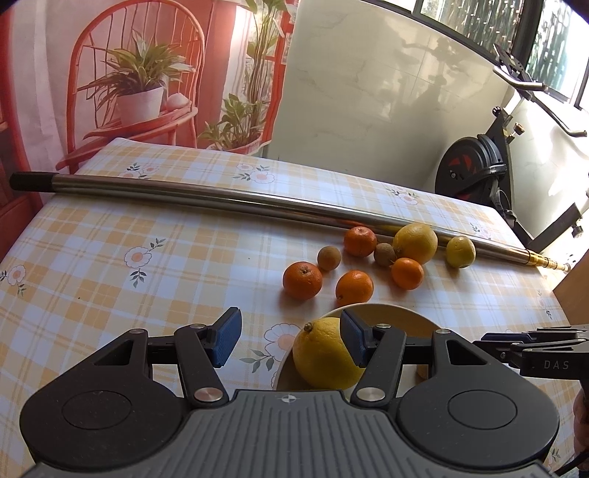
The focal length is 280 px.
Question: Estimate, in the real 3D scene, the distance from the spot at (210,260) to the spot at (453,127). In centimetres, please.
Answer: 163.5

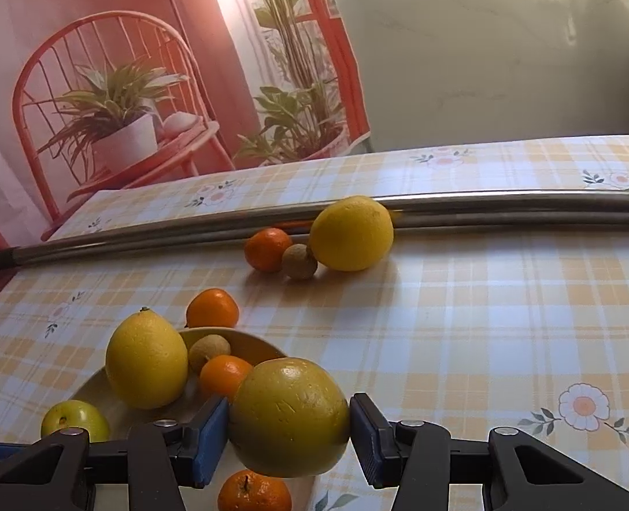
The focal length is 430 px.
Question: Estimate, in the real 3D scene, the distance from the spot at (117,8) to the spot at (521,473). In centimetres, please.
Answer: 94.9

